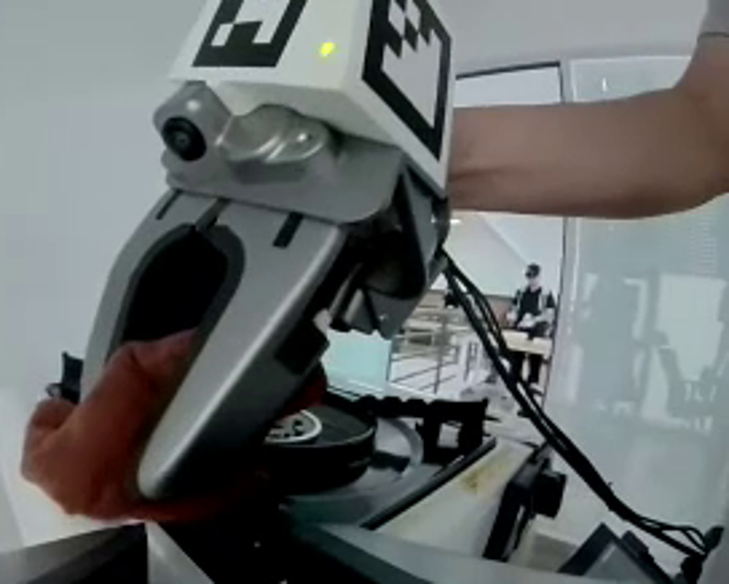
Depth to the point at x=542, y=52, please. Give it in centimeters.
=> Around 192.5 cm
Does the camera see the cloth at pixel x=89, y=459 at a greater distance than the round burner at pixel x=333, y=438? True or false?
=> False
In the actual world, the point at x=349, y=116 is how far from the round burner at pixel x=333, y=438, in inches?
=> Around 6.3 in
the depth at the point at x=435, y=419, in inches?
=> Around 10.1 in
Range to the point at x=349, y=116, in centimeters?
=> Around 11.4 cm
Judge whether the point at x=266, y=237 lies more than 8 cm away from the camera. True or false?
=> True
